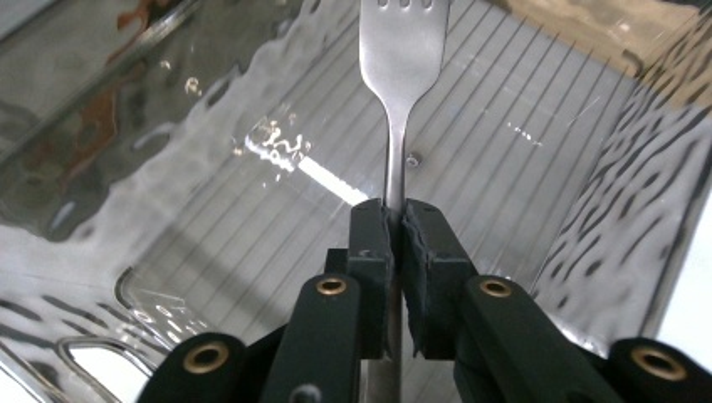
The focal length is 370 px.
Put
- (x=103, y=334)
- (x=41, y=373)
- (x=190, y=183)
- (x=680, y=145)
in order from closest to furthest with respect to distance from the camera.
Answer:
(x=41, y=373) < (x=680, y=145) < (x=103, y=334) < (x=190, y=183)

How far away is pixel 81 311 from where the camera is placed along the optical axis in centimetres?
15.0

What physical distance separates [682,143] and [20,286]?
0.835 ft

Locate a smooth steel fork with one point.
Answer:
[402,51]

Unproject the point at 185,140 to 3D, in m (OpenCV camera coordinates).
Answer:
(-0.083, -0.031, 0.179)

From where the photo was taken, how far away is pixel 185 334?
5.91 inches

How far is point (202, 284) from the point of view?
157mm

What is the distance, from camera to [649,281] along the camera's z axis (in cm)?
9.2

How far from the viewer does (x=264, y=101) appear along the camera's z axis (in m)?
0.186

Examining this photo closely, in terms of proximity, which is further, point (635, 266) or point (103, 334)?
point (103, 334)

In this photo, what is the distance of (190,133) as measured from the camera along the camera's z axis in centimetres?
18.0

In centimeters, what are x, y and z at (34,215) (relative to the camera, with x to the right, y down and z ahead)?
(-12.8, 0.5, 14.4)

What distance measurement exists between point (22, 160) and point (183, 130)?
0.215 ft

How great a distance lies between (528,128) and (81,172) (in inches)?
8.14

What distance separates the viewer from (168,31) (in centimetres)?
14.4

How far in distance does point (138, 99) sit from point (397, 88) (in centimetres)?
11.3

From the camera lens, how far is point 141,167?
17.3 cm

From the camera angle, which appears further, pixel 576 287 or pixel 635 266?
pixel 576 287
